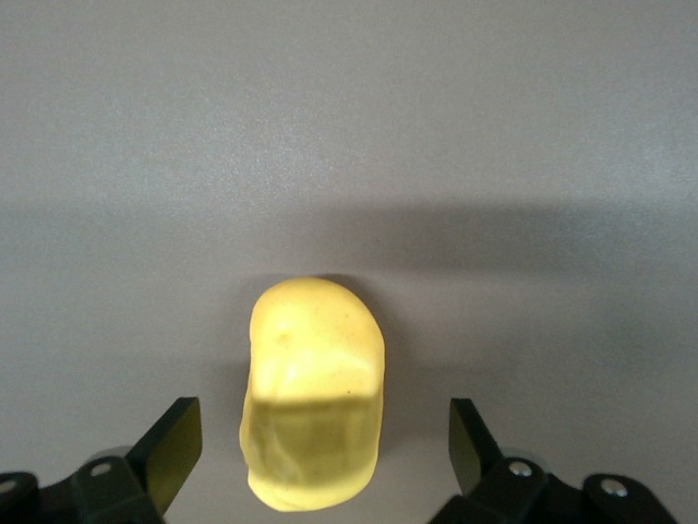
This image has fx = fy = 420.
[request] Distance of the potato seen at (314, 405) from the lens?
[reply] 14.6 centimetres
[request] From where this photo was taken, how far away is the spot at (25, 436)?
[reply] 20.0 centimetres
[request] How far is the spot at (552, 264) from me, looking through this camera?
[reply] 17.3 centimetres
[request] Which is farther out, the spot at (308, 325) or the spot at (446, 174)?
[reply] the spot at (446, 174)
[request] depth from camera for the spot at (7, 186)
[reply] 18.4 centimetres
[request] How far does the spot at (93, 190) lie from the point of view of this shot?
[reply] 18.2 centimetres
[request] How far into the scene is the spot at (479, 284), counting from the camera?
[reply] 17.6 centimetres
